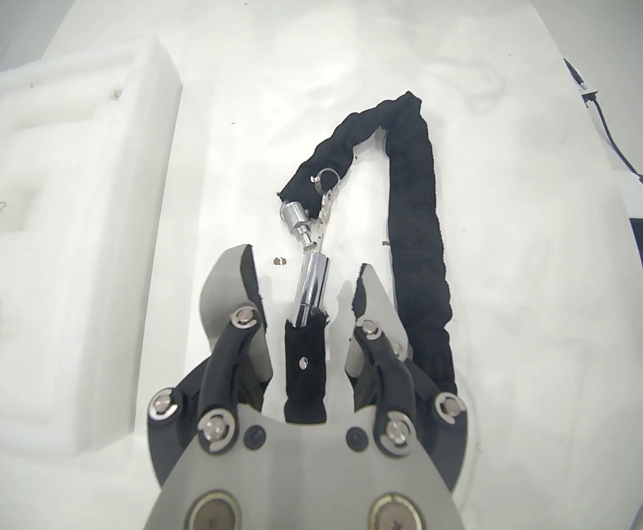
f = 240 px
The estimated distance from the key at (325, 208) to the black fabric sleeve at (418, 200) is 6.6 cm.
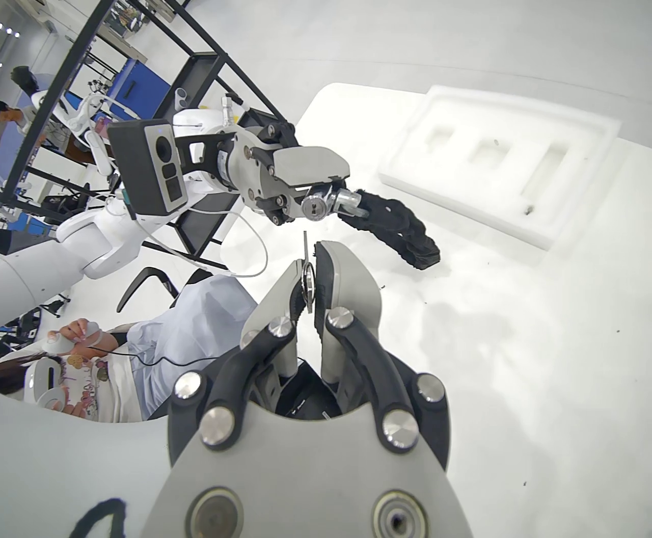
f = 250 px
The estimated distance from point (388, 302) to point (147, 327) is 78.8 cm.
